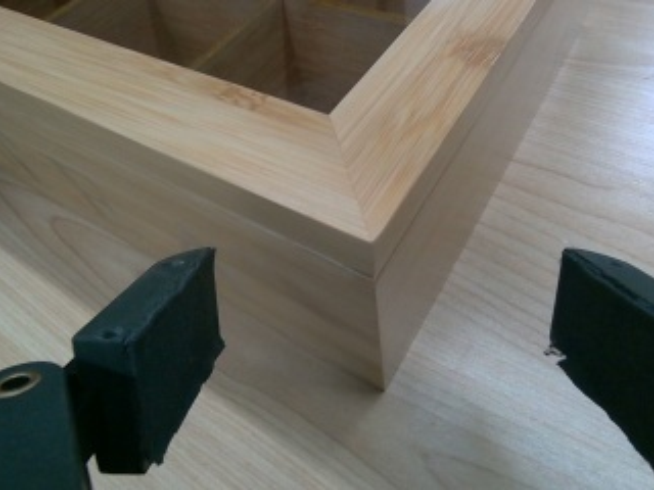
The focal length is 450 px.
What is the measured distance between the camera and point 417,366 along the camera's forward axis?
14.8cm

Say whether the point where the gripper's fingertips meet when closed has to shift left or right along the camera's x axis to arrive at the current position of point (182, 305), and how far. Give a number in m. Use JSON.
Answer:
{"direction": "left", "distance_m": 0.038}

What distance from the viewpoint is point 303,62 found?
165mm

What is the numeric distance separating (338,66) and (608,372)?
12.7 centimetres

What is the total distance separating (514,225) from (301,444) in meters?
0.113

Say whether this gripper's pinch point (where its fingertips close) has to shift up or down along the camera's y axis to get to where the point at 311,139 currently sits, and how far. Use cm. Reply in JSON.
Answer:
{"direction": "up", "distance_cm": 2.8}

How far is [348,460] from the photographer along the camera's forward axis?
135 mm

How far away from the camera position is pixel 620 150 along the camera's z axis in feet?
0.609

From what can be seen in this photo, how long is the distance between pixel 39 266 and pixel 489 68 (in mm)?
193

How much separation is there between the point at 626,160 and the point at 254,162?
17.1 cm

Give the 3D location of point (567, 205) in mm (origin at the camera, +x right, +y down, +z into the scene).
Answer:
(97, -16, 174)

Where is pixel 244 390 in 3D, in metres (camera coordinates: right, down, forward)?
(-0.028, 0.050, 0.152)

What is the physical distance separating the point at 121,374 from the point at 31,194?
19.9 cm

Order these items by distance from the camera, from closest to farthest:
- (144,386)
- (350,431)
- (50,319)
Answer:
(144,386) → (350,431) → (50,319)

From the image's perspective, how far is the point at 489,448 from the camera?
0.431 ft

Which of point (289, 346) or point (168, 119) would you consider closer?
point (168, 119)

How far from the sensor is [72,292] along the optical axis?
18.5 cm

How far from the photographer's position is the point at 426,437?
0.135 meters

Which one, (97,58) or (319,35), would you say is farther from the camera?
(319,35)

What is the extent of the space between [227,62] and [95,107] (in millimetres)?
48

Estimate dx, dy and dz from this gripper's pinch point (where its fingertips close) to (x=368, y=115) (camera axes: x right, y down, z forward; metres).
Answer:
(-0.006, -0.033, -0.020)

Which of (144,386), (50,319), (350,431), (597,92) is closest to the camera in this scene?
(144,386)

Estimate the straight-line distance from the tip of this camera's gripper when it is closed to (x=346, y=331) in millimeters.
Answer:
21

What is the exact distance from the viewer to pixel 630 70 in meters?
0.212

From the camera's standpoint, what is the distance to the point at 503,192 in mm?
182

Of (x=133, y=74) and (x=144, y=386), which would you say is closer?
(x=144, y=386)

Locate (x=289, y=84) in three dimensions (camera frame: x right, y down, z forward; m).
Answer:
(-0.014, -0.061, 0.169)
